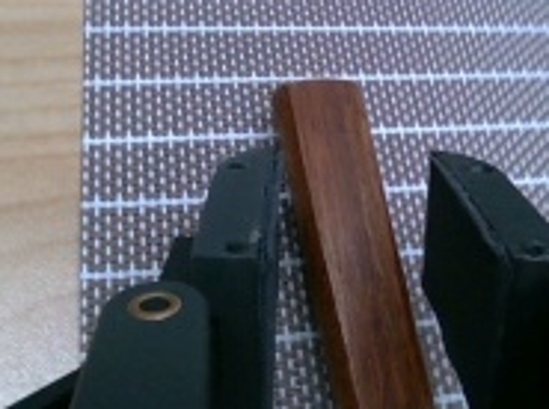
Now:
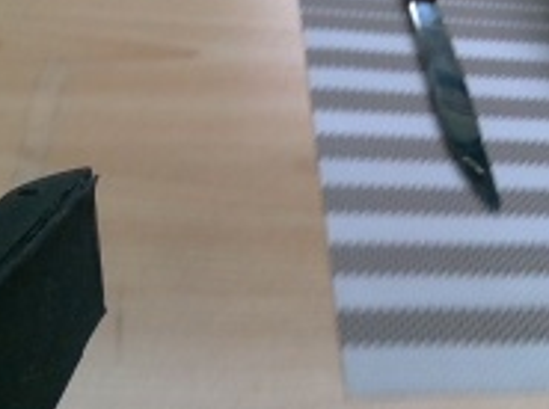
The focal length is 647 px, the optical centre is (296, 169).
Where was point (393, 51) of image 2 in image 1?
out of view
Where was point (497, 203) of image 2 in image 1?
out of view
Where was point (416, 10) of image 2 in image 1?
out of view
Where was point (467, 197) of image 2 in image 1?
out of view
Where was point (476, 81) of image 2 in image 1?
out of view
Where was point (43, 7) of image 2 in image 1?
out of view
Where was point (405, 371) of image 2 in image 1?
out of view
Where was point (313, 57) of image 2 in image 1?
out of view
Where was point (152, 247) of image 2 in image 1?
out of view
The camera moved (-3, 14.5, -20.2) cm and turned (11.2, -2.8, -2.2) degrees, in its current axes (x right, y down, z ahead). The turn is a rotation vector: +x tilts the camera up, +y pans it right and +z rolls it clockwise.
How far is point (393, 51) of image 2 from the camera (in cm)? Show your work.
Match in image 1: out of view, so can't triangulate
Estimated depth ≈ 26.6 cm
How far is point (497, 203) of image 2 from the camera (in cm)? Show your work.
Match in image 1: out of view, so can't triangulate
Estimated depth ≈ 22.4 cm
